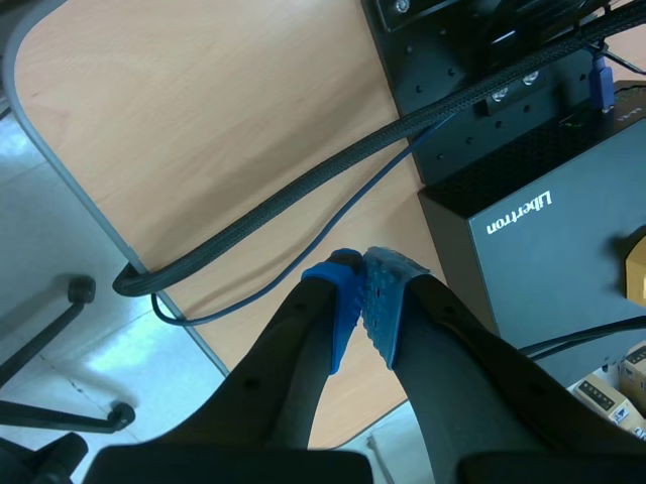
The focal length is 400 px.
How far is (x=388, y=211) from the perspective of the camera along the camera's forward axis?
355 millimetres

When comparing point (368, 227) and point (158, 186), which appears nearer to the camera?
point (158, 186)

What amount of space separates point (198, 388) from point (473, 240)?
1179 mm

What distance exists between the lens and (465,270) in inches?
13.47

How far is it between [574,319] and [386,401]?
214 mm

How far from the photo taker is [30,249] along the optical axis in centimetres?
96.2

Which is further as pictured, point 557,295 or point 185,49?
point 557,295

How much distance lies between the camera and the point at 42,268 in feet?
3.241

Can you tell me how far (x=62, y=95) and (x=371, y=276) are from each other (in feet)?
0.822

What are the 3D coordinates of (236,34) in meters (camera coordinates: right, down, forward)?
(-0.061, -0.146, 0.267)

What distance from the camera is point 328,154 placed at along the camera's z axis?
0.317 meters

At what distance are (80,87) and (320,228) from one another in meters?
0.197

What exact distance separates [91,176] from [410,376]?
268 mm

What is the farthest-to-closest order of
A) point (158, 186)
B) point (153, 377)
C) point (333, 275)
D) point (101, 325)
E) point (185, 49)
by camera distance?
point (153, 377) > point (101, 325) > point (158, 186) > point (185, 49) > point (333, 275)

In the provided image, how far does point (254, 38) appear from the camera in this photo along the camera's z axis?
0.889 ft

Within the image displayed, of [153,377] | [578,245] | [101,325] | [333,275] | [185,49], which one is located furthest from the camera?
[153,377]

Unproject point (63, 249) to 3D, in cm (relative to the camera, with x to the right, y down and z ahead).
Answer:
(-65.9, 0.0, 98.5)

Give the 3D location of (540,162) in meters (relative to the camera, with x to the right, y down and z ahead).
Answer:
(0.168, -0.068, 0.309)

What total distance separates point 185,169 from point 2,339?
3.564 feet

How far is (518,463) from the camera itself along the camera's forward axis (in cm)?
4.5

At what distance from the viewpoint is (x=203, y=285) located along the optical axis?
330 millimetres

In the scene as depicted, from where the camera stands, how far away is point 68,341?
1079 millimetres

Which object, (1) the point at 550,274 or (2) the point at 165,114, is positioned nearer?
(2) the point at 165,114
